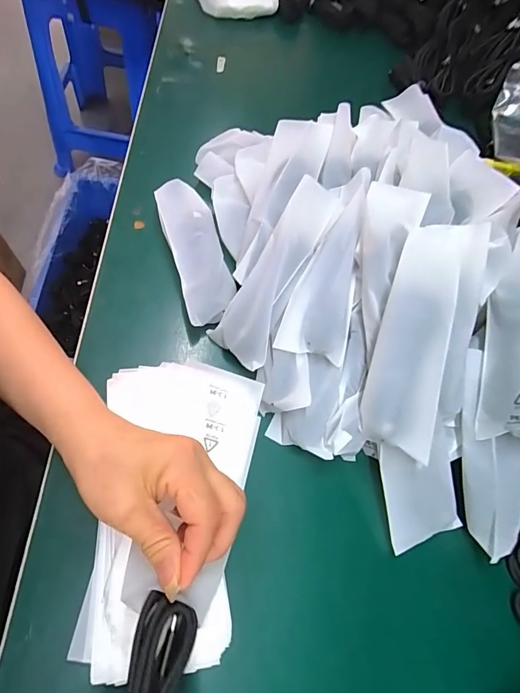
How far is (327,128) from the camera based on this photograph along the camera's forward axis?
1.162 ft

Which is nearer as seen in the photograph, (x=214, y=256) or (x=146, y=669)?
(x=146, y=669)

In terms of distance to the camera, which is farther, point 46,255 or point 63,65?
point 63,65

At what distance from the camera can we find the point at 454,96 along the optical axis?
526 millimetres

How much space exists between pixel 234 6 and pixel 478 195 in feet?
1.41

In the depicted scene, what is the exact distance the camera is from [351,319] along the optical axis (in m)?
0.33

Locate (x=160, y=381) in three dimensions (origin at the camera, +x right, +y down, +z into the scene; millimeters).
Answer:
(-82, 29, 310)

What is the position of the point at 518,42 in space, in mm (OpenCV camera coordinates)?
(299, -357, 512)

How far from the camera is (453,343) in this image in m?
0.31

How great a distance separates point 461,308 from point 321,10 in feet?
1.70

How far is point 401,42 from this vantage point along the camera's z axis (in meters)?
0.57

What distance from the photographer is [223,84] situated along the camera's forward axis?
500mm

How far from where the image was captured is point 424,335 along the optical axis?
0.961ft

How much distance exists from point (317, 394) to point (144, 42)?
1.19 m

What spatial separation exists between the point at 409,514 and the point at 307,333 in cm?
15.8

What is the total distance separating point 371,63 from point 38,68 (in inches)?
35.78

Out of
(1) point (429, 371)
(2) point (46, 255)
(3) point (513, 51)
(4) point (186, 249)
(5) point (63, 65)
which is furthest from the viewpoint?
(5) point (63, 65)

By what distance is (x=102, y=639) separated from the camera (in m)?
0.25

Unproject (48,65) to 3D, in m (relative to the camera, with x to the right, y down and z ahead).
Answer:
(-0.552, -0.724, 0.994)

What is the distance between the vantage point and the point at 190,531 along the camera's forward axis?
208 millimetres

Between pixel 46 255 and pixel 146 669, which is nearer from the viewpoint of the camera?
pixel 146 669

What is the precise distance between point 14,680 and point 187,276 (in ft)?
1.05

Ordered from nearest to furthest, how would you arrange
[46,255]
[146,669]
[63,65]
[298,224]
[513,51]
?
[146,669] → [298,224] → [513,51] → [46,255] → [63,65]
